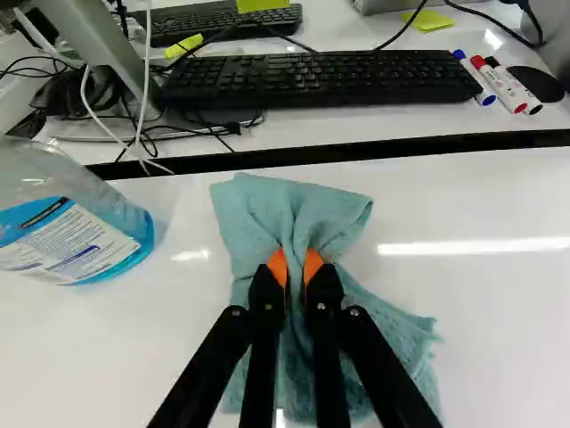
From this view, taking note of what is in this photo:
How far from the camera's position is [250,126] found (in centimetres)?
29.9

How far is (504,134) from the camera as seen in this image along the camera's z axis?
0.873ft

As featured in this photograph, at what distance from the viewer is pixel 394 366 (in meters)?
0.094

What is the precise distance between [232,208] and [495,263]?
251 millimetres

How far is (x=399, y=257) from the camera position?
0.682ft

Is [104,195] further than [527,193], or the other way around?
[527,193]

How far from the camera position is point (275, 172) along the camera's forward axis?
269mm

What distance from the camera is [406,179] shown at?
248mm

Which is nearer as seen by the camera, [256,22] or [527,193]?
[527,193]

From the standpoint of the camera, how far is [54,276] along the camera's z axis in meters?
0.180

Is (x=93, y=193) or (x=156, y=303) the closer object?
(x=93, y=193)

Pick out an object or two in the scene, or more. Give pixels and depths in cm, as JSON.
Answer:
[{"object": "towel", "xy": [257, 207], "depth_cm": 17.8}, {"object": "keyboard", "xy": [321, 78], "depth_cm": 28.6}]

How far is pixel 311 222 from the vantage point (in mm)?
163

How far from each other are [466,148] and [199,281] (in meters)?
0.358

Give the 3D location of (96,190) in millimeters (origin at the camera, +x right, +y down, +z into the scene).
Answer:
(-159, -26, 170)

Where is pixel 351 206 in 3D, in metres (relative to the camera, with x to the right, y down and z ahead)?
(0.048, -0.013, 0.174)

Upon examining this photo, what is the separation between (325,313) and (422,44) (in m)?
0.484

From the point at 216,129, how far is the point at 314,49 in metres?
0.250
